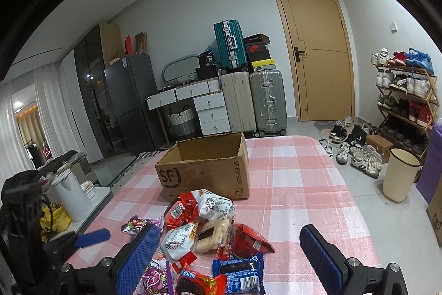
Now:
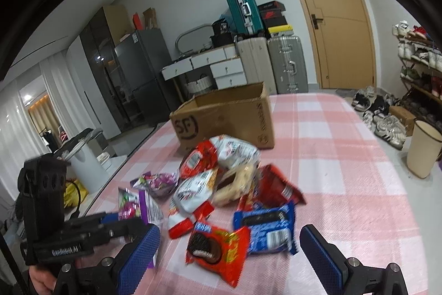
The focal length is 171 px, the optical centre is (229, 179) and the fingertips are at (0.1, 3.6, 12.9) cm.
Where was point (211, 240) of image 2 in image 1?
[195, 284]
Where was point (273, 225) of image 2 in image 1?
[245, 272]
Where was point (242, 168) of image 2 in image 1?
[220, 223]
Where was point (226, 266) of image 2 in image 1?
out of view
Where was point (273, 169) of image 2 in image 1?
[245, 229]
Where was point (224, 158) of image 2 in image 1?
[204, 213]
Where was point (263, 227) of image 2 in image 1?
[237, 274]
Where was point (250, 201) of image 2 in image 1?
[226, 251]
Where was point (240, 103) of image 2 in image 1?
[219, 160]
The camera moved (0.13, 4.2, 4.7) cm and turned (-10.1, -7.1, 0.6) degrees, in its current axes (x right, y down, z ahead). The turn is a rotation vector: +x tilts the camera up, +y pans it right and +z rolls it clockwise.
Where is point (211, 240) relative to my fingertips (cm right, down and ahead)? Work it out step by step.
Same point in image 1: (195, 284)
Lens distortion: too large to triangulate
Depth by eye ≈ 18.6 cm
Right of the camera ≈ -2.1 cm
Down from the camera ≈ 7.1 cm
Offset = (right, down, depth) - fingertips = (-2.1, 7.1, 18.6) - (0.1, 3.6, 12.9) = (-2.2, 3.5, 5.7) cm
Between the fingers? no
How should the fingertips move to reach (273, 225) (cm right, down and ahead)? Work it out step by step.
Same point in image 1: (245, 272)
Lens distortion: too large to triangulate
Depth by eye ≈ 19.1 cm
Right of the camera ≈ 5.2 cm
Down from the camera ≈ 5.5 cm
Offset = (right, down, depth) - fingertips = (5.2, 5.5, 19.1) - (0.1, 3.6, 12.9) = (5.1, 1.9, 6.2) cm
Between the fingers? no
